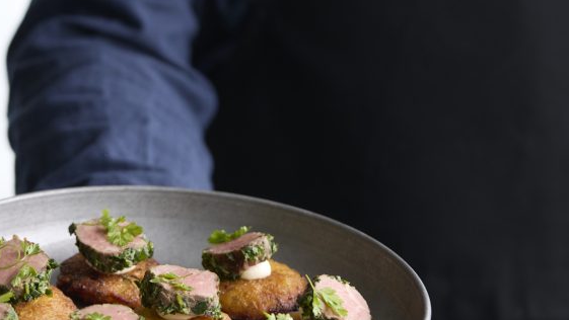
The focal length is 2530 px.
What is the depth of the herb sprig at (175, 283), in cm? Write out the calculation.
Edge pixels: (154, 275), (189, 291)
Actual size: about 1.9 cm
Size in the image = sqrt((189 - 154)^2 + (291 - 275)^2) = 38 px
Depth = focal length * actual size / size in the image = 2530 * 1.9 / 38 = 126.5 cm
